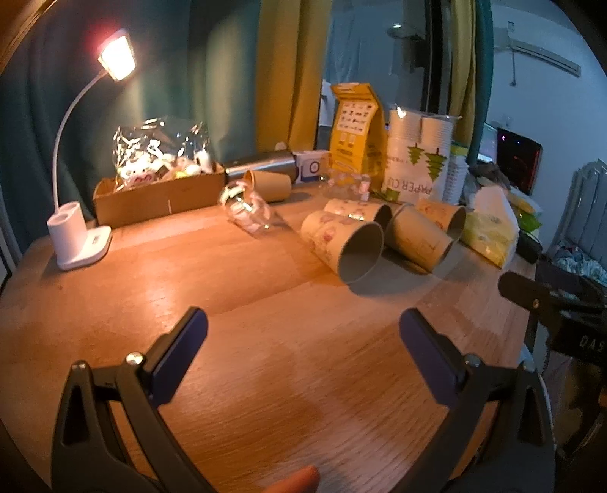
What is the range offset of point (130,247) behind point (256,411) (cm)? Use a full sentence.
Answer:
The camera's distance to point (130,247) is greater than its distance to point (256,411) by 15.8 cm.
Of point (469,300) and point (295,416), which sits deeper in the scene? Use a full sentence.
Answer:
Between point (295,416) and point (469,300), the one that lies farther from the camera is point (469,300).
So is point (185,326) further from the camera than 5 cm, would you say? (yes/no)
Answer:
Yes.
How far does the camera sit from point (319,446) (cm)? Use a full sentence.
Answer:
The depth of point (319,446) is 11.3 cm.
